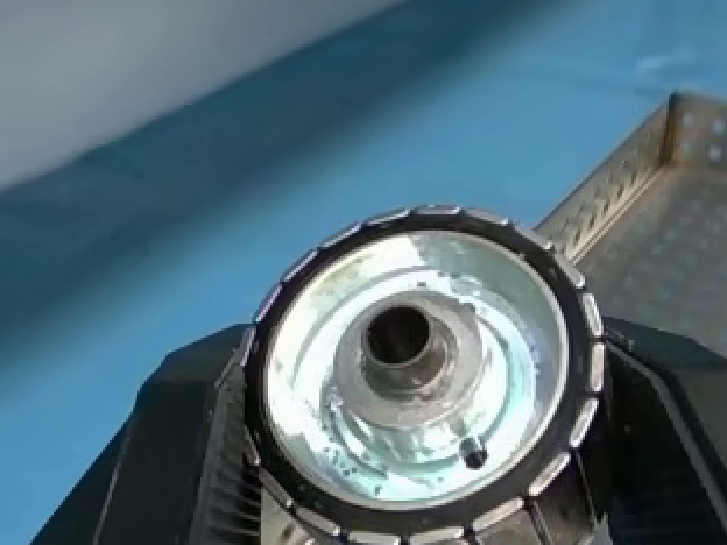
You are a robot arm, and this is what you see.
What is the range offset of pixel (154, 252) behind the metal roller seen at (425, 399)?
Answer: 0.353 m
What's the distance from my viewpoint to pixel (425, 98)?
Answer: 0.549 m
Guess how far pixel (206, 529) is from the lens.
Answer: 0.069 m
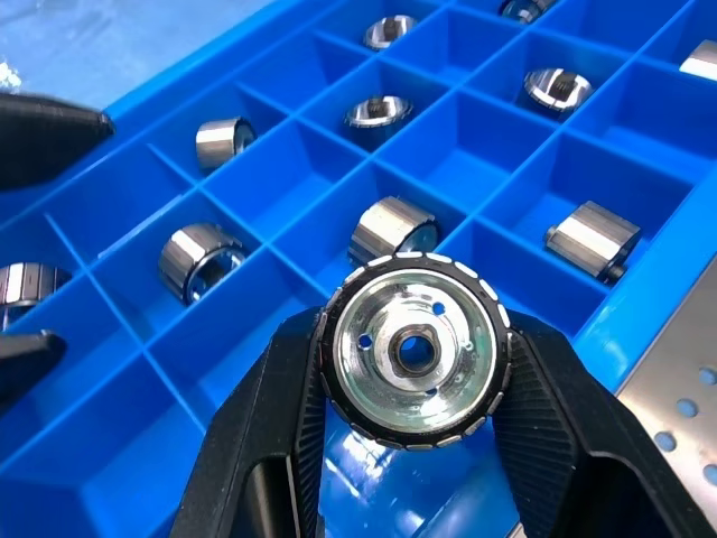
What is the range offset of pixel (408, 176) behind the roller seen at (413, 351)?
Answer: 0.091 m
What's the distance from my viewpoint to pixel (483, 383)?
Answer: 0.078 m
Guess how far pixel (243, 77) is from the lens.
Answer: 0.225 m
